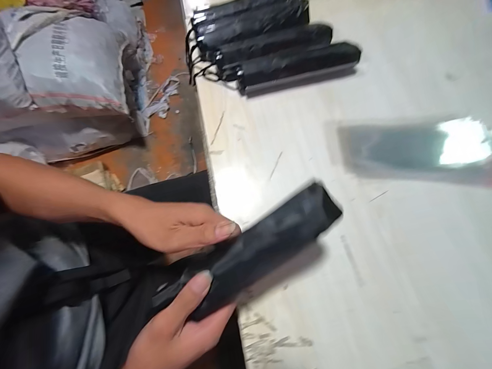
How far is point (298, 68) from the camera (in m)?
0.41
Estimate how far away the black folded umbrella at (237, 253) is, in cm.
24.3
